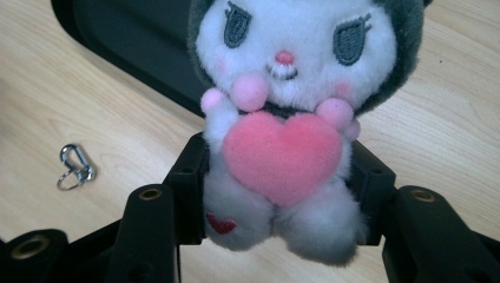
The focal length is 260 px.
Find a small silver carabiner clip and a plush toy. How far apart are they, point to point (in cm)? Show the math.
Small silver carabiner clip: pixel (81, 170), depth ≈ 26.9 cm
Plush toy: pixel (302, 61), depth ≈ 5.7 cm
Offset across the image ≈ 19.5 cm
Depth offset = 26.9 - 5.7 = 21.2 cm
Straight-line distance = √(offset across the image² + depth offset²) = √(19.5² + 21.2²) = 28.8 cm
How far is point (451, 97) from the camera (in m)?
0.23
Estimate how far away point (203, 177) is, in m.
0.08
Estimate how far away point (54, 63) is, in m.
0.29
